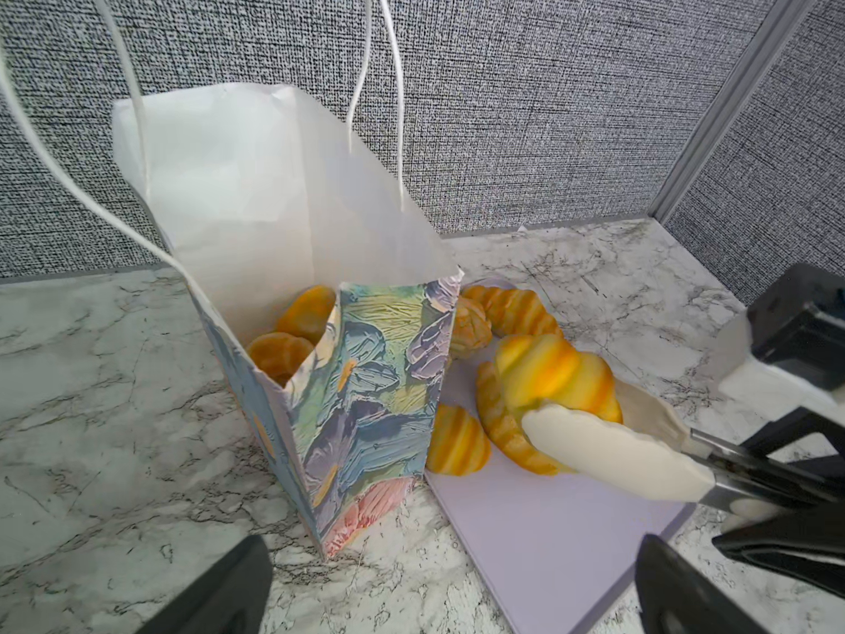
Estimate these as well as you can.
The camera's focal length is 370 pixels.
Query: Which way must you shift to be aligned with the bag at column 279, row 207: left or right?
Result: left
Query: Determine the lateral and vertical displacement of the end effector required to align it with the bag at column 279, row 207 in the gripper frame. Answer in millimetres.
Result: 142 left, 42 up
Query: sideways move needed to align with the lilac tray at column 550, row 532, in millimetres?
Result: 105 right
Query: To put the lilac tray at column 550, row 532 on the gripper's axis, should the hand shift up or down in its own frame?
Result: down
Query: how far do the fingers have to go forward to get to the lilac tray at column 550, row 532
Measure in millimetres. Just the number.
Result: 193
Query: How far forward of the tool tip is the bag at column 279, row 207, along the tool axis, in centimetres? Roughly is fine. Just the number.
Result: 27
